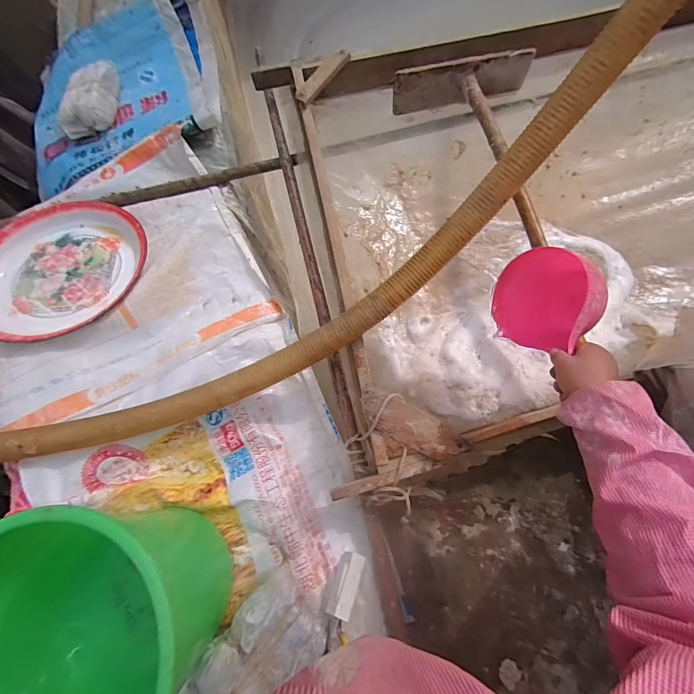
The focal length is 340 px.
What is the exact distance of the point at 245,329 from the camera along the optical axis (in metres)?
0.729

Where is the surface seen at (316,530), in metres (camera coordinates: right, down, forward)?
(-0.055, 0.339, 0.643)

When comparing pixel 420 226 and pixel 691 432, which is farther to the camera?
pixel 420 226

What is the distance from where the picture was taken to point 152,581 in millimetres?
371

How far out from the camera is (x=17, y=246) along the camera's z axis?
2.699ft

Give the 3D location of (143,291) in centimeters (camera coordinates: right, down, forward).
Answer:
(-42.8, -11.8, 73.3)

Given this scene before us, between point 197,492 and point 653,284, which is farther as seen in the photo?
point 653,284

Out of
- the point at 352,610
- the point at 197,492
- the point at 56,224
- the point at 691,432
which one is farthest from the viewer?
the point at 56,224

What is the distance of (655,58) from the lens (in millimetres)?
885

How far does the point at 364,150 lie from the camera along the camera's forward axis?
873 millimetres

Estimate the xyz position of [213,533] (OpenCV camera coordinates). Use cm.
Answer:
(-23.7, 33.2, 62.6)

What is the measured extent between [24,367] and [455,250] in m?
0.846

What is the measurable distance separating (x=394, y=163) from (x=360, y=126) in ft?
0.436

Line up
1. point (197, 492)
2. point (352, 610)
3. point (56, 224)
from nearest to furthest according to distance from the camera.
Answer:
point (352, 610), point (197, 492), point (56, 224)

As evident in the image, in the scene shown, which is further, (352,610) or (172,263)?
(172,263)

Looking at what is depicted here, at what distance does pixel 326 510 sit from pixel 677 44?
146.8 cm

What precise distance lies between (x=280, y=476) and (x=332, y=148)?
0.778 meters

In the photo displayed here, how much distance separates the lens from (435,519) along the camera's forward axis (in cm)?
64.2

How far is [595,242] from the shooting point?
2.794 ft

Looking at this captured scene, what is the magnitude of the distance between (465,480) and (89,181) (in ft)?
3.790

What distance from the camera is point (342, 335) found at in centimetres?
58.6

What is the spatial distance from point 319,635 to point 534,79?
1.325 metres

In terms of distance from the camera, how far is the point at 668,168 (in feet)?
2.795
